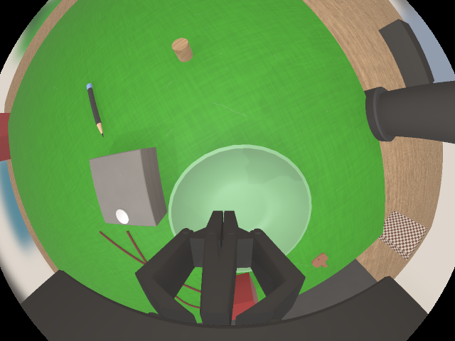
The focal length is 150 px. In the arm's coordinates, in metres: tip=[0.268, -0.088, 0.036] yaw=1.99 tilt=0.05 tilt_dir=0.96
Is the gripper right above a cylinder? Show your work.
Cylinder: at (182, 50)
Going straight down, the gripper lands at: (224, 201)
Offset right in the picture ≈ -0.040 m
Offset up in the picture ≈ 0.162 m
Picture right, in the arm's axes = (cos(yaw), sin(yaw)) = (cos(1.99), sin(1.99)) = (-0.407, 0.913)
Picture up, in the arm's axes = (-sin(yaw), cos(yaw)) = (-0.913, -0.407)
Move = offset right × picture right + offset up × picture up = -0.040 × (-0.407, 0.913) + 0.162 × (-0.913, -0.407) = (-0.132, -0.102) m
New position = tip + move = (0.268, -0.088) + (-0.132, -0.102) = (0.136, -0.190) m
Distance to move = √((-0.132)² + (-0.102)²) = 0.167 m
Lined up (within 0.02 m)? 0.167 ≥ 0.02, so no
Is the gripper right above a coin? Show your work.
Coin: at (122, 216)
Going straight down, the gripper lands at: (224, 201)
Offset right in the picture ≈ -0.111 m
Offset up in the picture ≈ -0.008 m
Picture right, in the arm's axes = (cos(yaw), sin(yaw)) = (cos(1.99), sin(1.99)) = (-0.407, 0.913)
Picture up, in the arm's axes = (-sin(yaw), cos(yaw)) = (-0.913, -0.407)
Move = offset right × picture right + offset up × picture up = -0.111 × (-0.407, 0.913) + (-0.008) × (-0.913, -0.407) = (0.052, -0.098) m
New position = tip + move = (0.268, -0.088) + (0.052, -0.098) = (0.320, -0.186) m
Distance to move = √(0.052² + (-0.098)²) = 0.111 m
Lined up (within 0.02 m)? 0.111 ≥ 0.02, so no
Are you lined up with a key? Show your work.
Key: at (320, 261)
Going straight down, the gripper lands at: (224, 201)
Offset right in the picture ≈ 0.158 m
Offset up in the picture ≈ -0.124 m
Picture right, in the arm's axes = (cos(yaw), sin(yaw)) = (cos(1.99), sin(1.99)) = (-0.407, 0.913)
Picture up, in the arm's axes = (-sin(yaw), cos(yaw)) = (-0.913, -0.407)
Move = offset right × picture right + offset up × picture up = 0.158 × (-0.407, 0.913) + (-0.124) × (-0.913, -0.407) = (0.049, 0.195) m
New position = tip + move = (0.268, -0.088) + (0.049, 0.195) = (0.317, 0.107) m
Distance to move = √(0.049² + 0.195²) = 0.201 m
Lined up (within 0.02 m)? 0.201 ≥ 0.02, so no
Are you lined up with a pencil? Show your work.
Pencil: at (94, 108)
Going straight down, the gripper lands at: (224, 201)
Offset right in the picture ≈ -0.174 m
Offset up in the picture ≈ 0.123 m
Picture right, in the arm's axes = (cos(yaw), sin(yaw)) = (cos(1.99), sin(1.99)) = (-0.407, 0.913)
Picture up, in the arm's axes = (-sin(yaw), cos(yaw)) = (-0.913, -0.407)
Move = offset right × picture right + offset up × picture up = -0.174 × (-0.407, 0.913) + 0.123 × (-0.913, -0.407) = (-0.041, -0.209) m
New position = tip + move = (0.268, -0.088) + (-0.041, -0.209) = (0.227, -0.297) m
Distance to move = √((-0.041)² + (-0.209)²) = 0.213 m
Lined up (within 0.02 m)? 0.213 ≥ 0.02, so no
